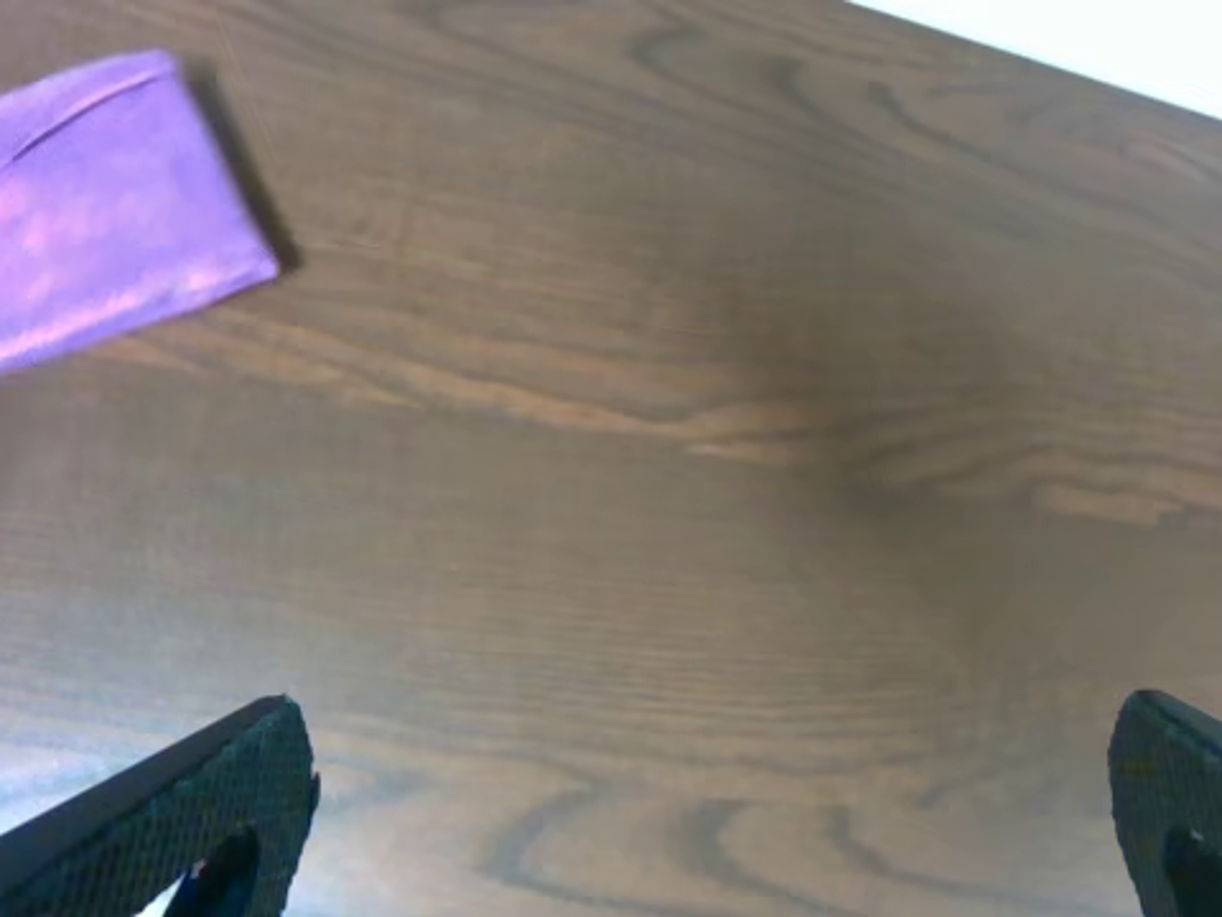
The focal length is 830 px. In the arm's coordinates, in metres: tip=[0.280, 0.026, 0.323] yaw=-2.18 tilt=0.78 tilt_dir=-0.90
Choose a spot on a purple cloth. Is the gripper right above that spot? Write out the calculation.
Purple cloth: at (75, 230)
Where the gripper would land: (514, 729)
Gap right in the picture ≈ -0.224 m
Gap up in the picture ≈ 0.224 m
Picture right, in the arm's axes = (cos(yaw), sin(yaw)) = (cos(-2.18), sin(-2.18)) = (-0.572, -0.820)
Picture up, in the arm's axes = (-sin(yaw), cos(yaw)) = (0.820, -0.572)
Move = gap right * picture right + gap up * picture up = -0.224 * (-0.572, -0.820) + 0.224 * (0.820, -0.572) = (0.312, 0.056) m
New position = tip + move = (0.280, 0.026) + (0.312, 0.056) = (0.592, 0.082) m
Length of the move = sqrt(0.312^2 + 0.056^2) = 0.317 m
Lined up (within 0.02 m)? 0.317 >= 0.02, so no
